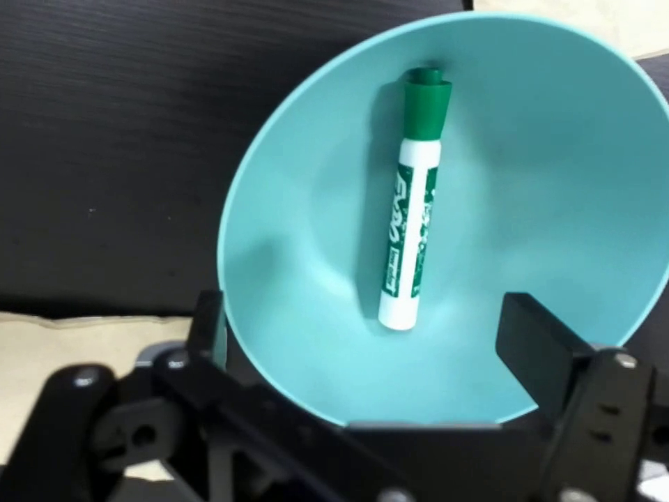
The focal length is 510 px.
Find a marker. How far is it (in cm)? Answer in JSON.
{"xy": [429, 89], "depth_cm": 19.5}
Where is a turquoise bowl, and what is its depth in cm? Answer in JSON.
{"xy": [559, 213], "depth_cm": 23.3}
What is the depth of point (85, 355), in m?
0.27
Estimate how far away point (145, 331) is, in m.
0.27
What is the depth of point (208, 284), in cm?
26.2
